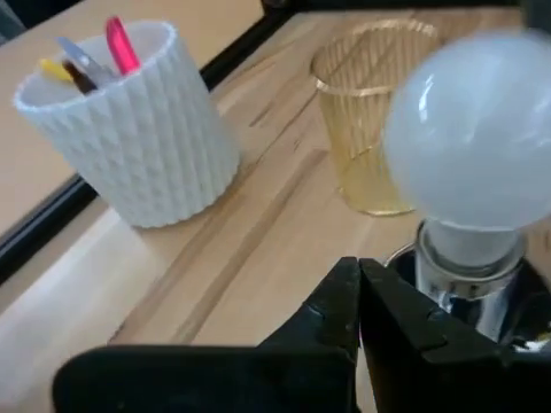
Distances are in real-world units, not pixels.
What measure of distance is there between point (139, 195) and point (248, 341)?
0.436 feet

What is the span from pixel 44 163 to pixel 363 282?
1.558 ft

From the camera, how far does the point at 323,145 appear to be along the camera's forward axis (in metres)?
0.327

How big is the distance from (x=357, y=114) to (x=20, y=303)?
289mm

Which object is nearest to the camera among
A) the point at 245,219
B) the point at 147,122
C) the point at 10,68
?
the point at 147,122

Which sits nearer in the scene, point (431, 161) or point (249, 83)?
point (431, 161)

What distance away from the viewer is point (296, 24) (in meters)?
0.530

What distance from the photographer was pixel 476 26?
15.20 inches

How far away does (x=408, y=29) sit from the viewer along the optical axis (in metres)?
0.222

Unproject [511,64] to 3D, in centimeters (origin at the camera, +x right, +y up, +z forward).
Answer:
(5.9, 3.5, 8.7)

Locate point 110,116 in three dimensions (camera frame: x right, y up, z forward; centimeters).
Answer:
(-9.8, 5.4, 23.4)

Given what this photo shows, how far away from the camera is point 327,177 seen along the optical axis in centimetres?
29.7

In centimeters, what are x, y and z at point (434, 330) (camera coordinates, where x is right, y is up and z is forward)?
(2.7, -2.1, 6.0)

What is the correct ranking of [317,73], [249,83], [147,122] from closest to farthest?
1. [317,73]
2. [147,122]
3. [249,83]

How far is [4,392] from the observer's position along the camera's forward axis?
0.821ft

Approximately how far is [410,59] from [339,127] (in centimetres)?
6.7

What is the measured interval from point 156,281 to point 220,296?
0.056 m

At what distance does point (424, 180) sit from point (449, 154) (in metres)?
0.011

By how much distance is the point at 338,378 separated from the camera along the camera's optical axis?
3.3cm

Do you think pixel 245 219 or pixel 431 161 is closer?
pixel 431 161

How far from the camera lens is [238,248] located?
10.78 inches

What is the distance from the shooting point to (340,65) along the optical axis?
23.4 centimetres

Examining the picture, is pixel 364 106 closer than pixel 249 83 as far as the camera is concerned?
Yes
